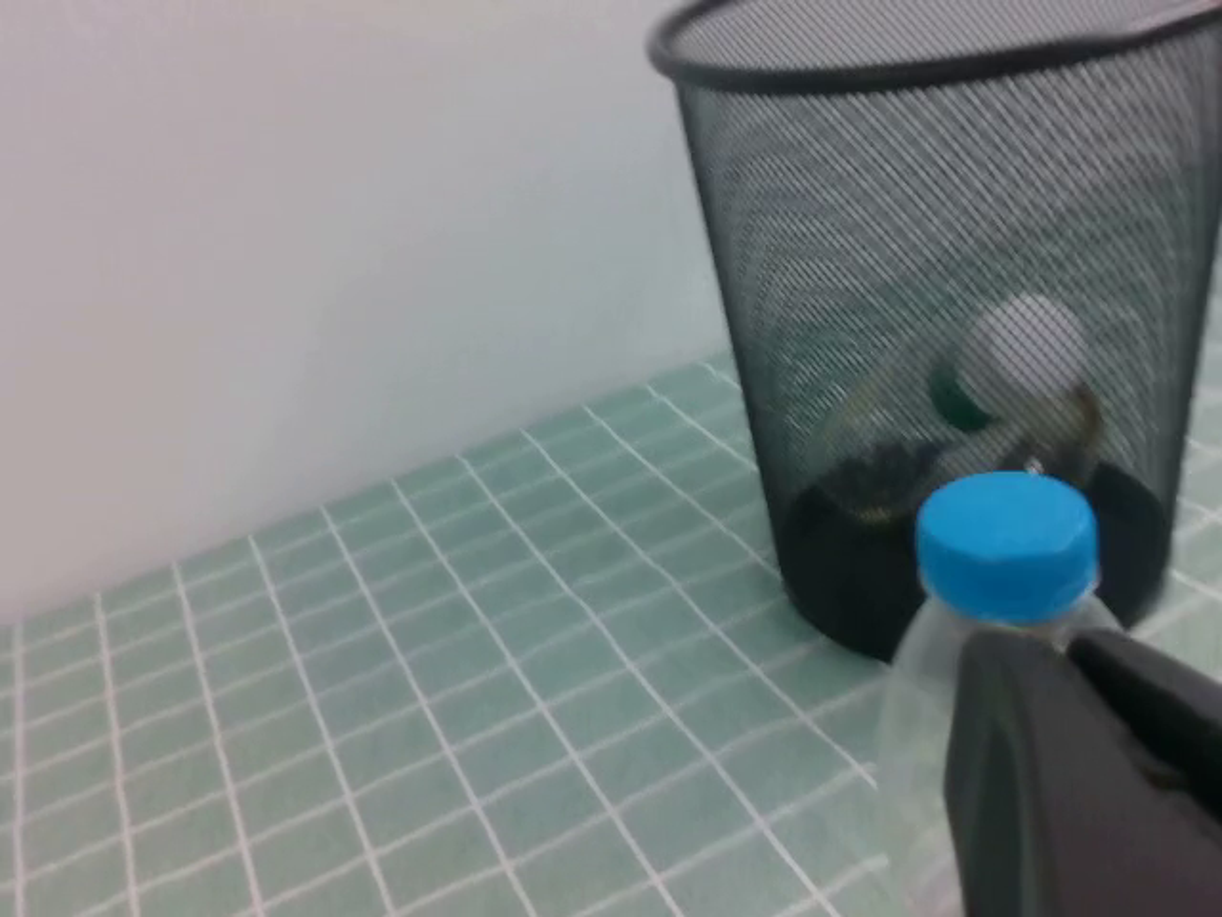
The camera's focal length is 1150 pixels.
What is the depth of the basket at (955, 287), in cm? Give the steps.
Actual span ≈ 17.3 cm
Edge pixels: (730, 330), (1201, 330)
Span in pixels = 1201 − 730 = 471 px
Depth = focal length × actual span ÷ span in pixels = 1150 × 17.3 ÷ 471 = 42.2 cm
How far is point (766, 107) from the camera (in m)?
0.392
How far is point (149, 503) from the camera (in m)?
0.714
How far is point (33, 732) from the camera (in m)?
0.608
